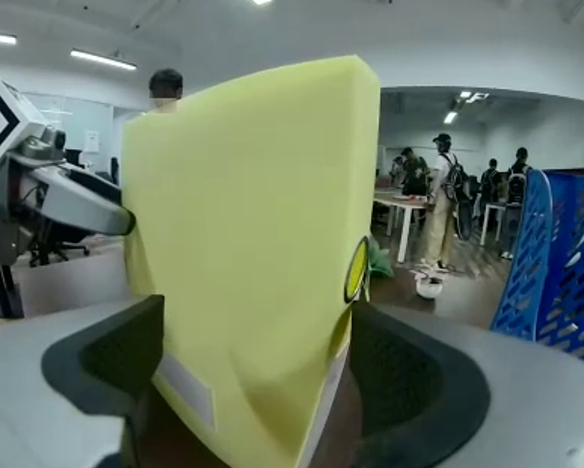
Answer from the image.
Looking through the camera, the surface at column 215, row 157 is about 10cm away.
Comparing how far the surface at column 399, row 36 and the surface at column 269, row 47 are from the camera, the farther is the surface at column 269, row 47.
A straight line from the surface at column 453, row 224 to the surface at column 215, row 157 would be 300cm long.
